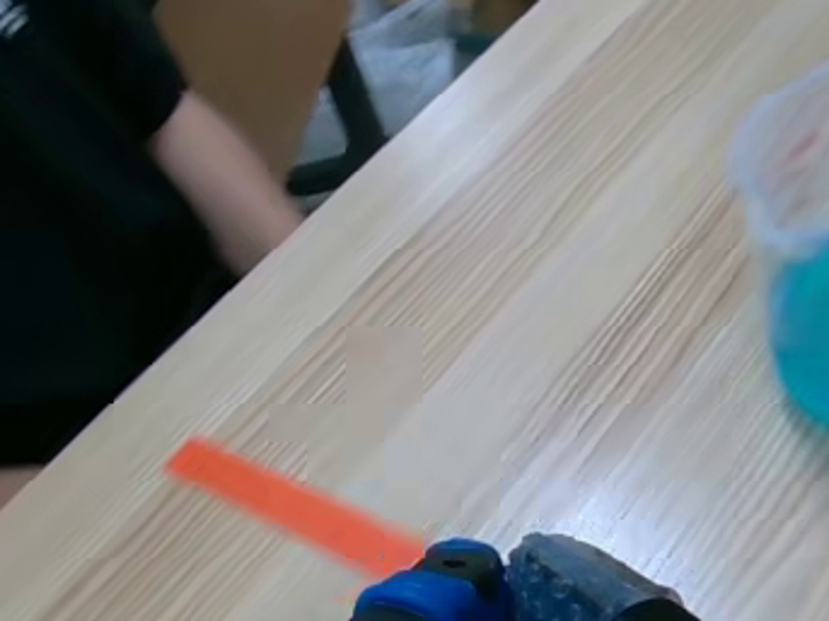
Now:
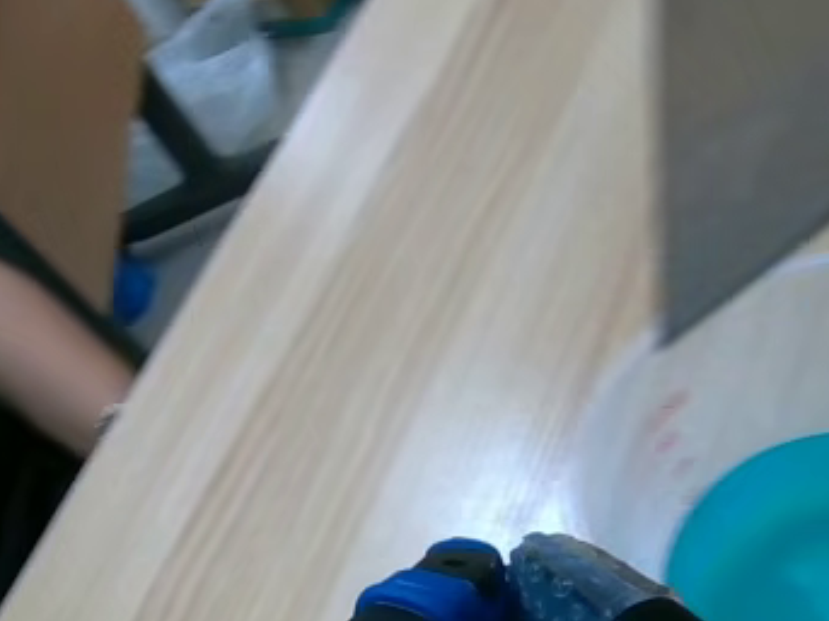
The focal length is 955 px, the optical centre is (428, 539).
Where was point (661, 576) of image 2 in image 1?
[768, 284]
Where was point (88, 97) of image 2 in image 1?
[294, 45]
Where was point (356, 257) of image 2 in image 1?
[554, 115]
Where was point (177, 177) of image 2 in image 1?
[343, 148]
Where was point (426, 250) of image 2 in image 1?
[614, 115]
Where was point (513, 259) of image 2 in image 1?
[685, 127]
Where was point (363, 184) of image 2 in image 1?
[570, 69]
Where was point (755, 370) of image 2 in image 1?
out of view
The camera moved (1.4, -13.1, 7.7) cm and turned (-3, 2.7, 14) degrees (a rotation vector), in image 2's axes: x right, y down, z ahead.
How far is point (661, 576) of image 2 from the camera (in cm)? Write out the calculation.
Match in image 1: (768, 284)
Lens distortion: small
With the camera's turn undone = (768, 284) rotated by (3, -2.7, -14) degrees = (646, 164)
Parallax in y = 164 - 576 = -412 px
Pixels from centre = 164 - 539 = -375 px
Depth = (focal length * move down - pixels from centre * move ahead) / parallax = (955 * (-13.1) - (-375) * 7.7) / (-412) = (-12510.5 - (-2887.5)) / (-412) = -9623 / (-412) = 23.4 cm
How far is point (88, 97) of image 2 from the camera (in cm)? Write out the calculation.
Match in image 1: (294, 45)
Lens distortion: small
With the camera's turn undone = (294, 45) rotated by (3, -2.7, -14) degrees = (117, 30)
Parallax in y = 30 - 97 = -67 px
Pixels from centre = 30 - 539 = -509 px
Depth = (focal length * move down - pixels from centre * move ahead) / parallax = (955 * (-13.1) - (-509) * 7.7) / (-67) = (-12510.5 - (-3919.3)) / (-67) = -8591.2 / (-67) = 128.2 cm
